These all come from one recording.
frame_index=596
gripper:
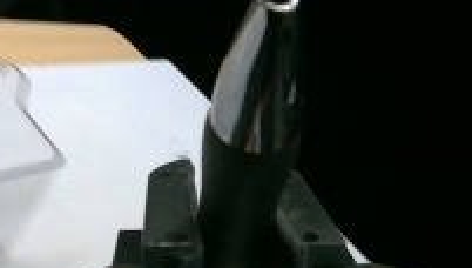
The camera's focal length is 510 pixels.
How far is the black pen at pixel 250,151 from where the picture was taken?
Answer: Approximately 7.3 centimetres.
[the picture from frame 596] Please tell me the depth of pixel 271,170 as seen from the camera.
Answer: 7.6 centimetres.
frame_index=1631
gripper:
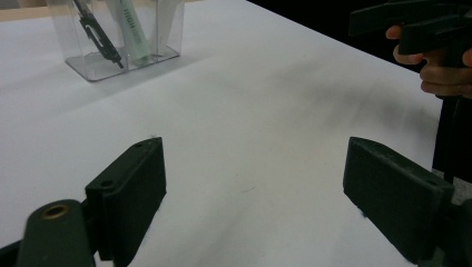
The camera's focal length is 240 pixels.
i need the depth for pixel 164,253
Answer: Roughly 14.6 centimetres from the viewpoint.
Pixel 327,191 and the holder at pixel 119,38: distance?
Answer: Straight line: 24.9 centimetres.
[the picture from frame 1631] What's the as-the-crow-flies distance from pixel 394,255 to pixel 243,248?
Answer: My estimate is 11.5 centimetres.
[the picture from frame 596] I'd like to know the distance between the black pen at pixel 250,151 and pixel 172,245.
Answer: Approximately 2.0 centimetres.
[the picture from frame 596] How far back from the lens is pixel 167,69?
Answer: 61.3 centimetres.
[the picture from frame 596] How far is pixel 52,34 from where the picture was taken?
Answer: 56.6 centimetres or so.
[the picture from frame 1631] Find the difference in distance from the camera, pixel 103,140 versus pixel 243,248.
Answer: 4.0 centimetres, approximately.
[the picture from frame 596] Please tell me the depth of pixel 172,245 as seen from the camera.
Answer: Approximately 7.8 centimetres.
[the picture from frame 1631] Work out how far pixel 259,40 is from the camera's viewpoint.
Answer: Maybe 43.3 centimetres.
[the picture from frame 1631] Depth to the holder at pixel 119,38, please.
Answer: About 24.4 centimetres from the camera.
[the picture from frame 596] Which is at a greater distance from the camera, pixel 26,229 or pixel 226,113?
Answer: That would be pixel 26,229.
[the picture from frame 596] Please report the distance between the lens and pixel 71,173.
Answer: Roughly 37.8 centimetres.
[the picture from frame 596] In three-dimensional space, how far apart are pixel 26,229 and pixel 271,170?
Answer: Best guess: 27.9 centimetres.
